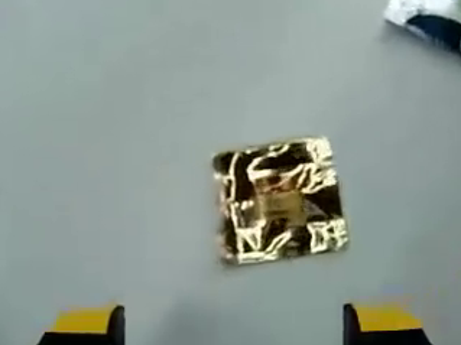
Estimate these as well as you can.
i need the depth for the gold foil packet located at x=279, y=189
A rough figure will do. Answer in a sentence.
The gold foil packet located at x=279, y=189 has a depth from the camera of 16 centimeters.
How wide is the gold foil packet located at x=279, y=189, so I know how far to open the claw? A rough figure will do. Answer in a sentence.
Measured across, the gold foil packet located at x=279, y=189 comes to 6 centimeters.
